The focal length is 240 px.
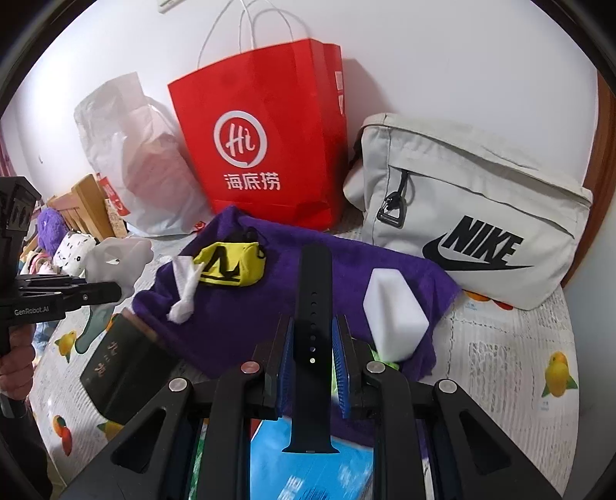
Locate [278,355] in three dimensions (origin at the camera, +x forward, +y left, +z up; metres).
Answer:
(0.083, 0.013, -0.035)

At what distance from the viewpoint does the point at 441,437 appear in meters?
0.047

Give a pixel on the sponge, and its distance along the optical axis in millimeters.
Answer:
[395, 315], 182 millimeters

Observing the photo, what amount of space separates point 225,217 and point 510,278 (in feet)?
1.323

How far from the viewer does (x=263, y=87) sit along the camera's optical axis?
0.698 feet

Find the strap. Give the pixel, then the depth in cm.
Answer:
(313, 327), 12.3 cm

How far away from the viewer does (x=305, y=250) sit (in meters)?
0.147

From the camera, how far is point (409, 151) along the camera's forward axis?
0.713ft

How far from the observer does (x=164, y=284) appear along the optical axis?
0.915 feet

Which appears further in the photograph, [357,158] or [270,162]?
[357,158]

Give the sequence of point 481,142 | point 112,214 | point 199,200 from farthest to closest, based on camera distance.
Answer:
point 112,214 > point 199,200 > point 481,142

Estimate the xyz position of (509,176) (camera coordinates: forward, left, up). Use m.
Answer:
(0.177, -0.211, 0.091)

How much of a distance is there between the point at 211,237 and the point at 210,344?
6.98 inches

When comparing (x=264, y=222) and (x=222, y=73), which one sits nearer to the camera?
(x=222, y=73)

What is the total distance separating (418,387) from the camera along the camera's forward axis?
0.069 meters

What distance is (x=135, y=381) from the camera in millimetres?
168

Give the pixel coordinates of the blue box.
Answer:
(308, 473)

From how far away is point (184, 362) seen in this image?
0.750 feet

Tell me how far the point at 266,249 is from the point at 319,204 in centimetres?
10.0

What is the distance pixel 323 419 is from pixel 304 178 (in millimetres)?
267
